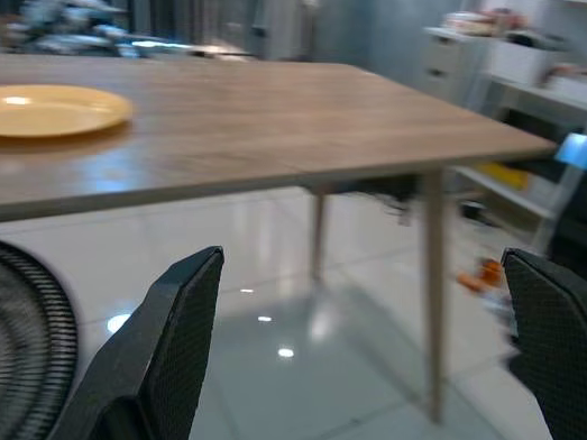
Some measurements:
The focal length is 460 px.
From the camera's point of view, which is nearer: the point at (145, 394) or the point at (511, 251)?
The point at (145, 394).

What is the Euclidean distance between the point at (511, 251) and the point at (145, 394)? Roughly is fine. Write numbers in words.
Eighty-five millimetres.

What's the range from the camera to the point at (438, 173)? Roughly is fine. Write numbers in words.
Seven hundred forty-nine millimetres.

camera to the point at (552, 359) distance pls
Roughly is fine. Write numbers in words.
Eighty-six millimetres.

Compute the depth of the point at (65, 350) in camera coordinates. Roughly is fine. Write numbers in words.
Six hundred one millimetres.

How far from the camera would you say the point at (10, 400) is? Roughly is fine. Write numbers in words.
Five hundred fifty-nine millimetres.

